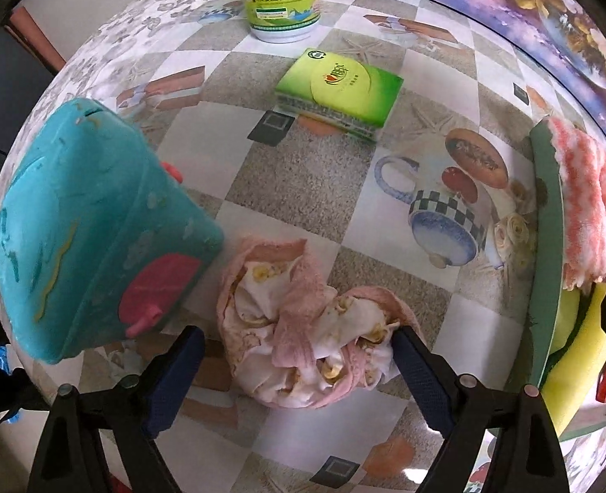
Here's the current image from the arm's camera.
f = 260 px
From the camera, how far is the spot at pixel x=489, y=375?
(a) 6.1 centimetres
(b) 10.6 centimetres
b

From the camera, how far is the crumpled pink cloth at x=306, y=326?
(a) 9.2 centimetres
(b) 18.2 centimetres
a

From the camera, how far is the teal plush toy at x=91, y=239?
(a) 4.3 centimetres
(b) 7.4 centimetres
a

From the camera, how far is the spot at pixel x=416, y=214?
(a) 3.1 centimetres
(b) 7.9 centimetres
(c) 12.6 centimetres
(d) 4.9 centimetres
c

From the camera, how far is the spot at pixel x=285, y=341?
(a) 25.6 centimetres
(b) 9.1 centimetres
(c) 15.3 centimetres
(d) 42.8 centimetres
b

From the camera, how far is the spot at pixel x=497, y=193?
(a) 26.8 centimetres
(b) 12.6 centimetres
b

